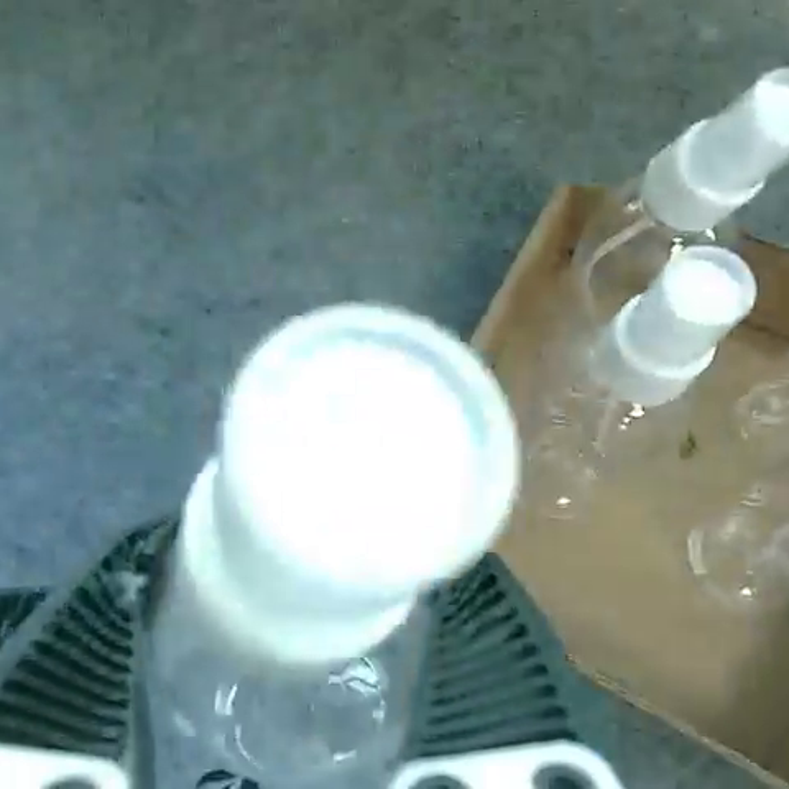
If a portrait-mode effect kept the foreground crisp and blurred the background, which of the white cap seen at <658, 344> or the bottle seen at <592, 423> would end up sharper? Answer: The white cap
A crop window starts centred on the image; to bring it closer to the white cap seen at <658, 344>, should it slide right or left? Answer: Right
